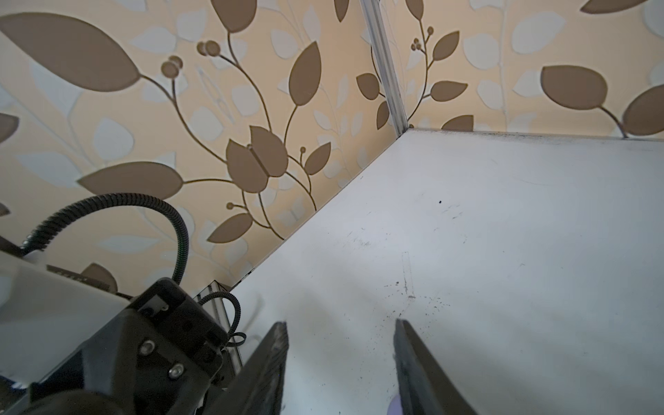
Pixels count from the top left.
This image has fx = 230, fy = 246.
- lens-to-surface at (317, 73) distance: 0.618 meters.
- front-most of the surface at (253, 157), the surface at (370, 64): The surface at (253, 157).
- the surface at (265, 281) camera distance: 0.523 meters.
